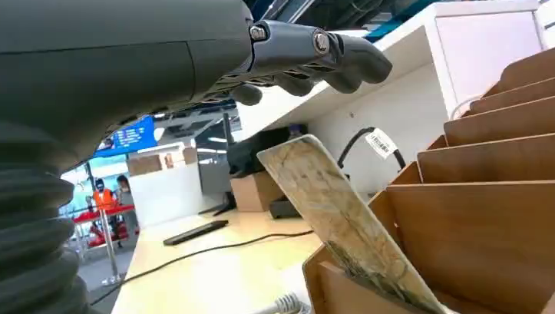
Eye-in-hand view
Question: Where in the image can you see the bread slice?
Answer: not in view

Question: Checking: how far is the spot at pixel x=507, y=302 from my camera right now, in mm? No need to be exact. Number only.
Answer: 116

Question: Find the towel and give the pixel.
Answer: towel not visible

Question: From this vantage point, how far off is the rack seen at x=523, y=214, in mm? No need to be exact. Number only.
Answer: 101

Question: What's the distance to the spot at pixel x=547, y=239 from the camera position, in mm? No need to be exact. Number only.
Answer: 96

